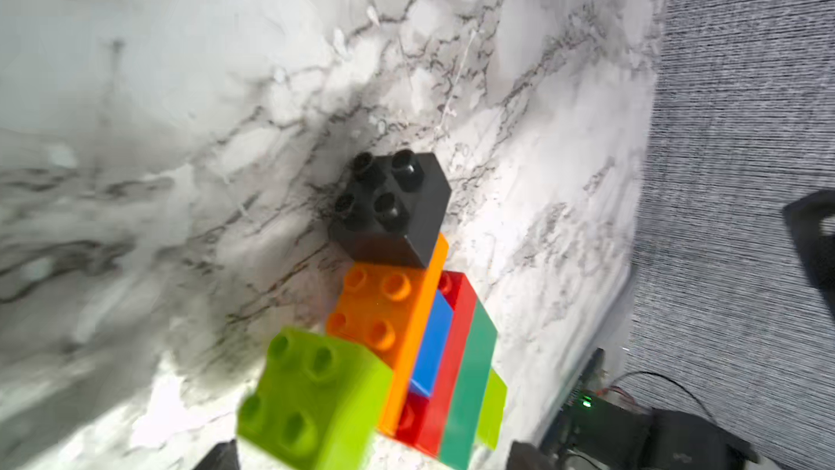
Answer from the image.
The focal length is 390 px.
what in-plane offset gets the end effector aligned with the lime brick at column 316, row 405 in the wrist cam view
left: 0.011 metres, up: 0.019 metres
Find the left/right offset of the black brick at column 391, row 206 relative to the tips of the gripper.
right: 0.007 metres
Looking at the wrist feed, should the fingers be moved up or down to point at the black brick at column 391, row 206?
(A) up
(B) down
A
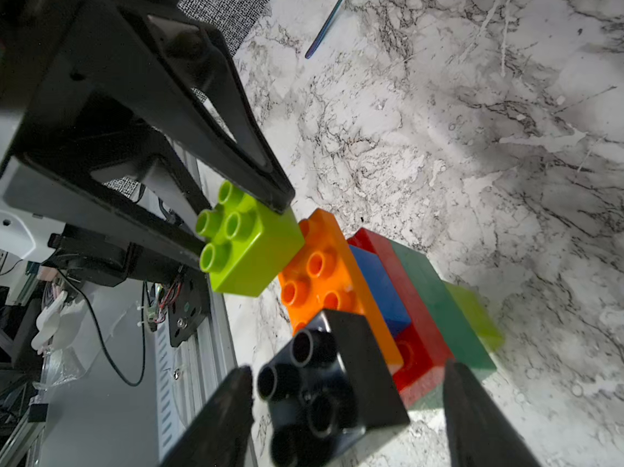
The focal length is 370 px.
what in-plane offset gets the end effector aligned with the lime brick at column 250, row 249 in the wrist cam view
(A) right: 0.033 metres, up: 0.012 metres
(B) left: 0.033 metres, up: 0.012 metres
B
